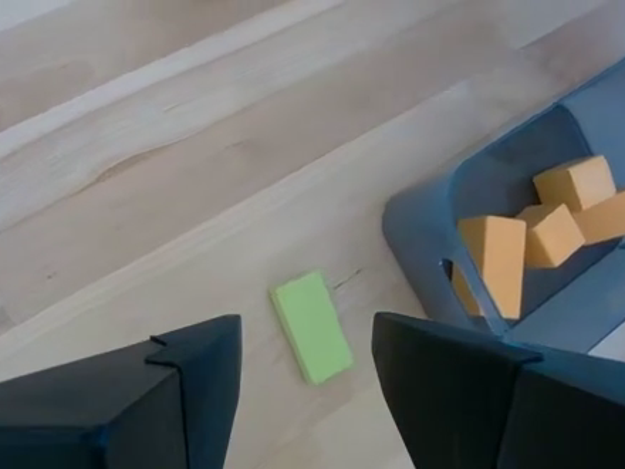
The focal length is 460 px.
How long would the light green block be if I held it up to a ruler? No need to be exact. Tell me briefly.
I'd say 62 mm.
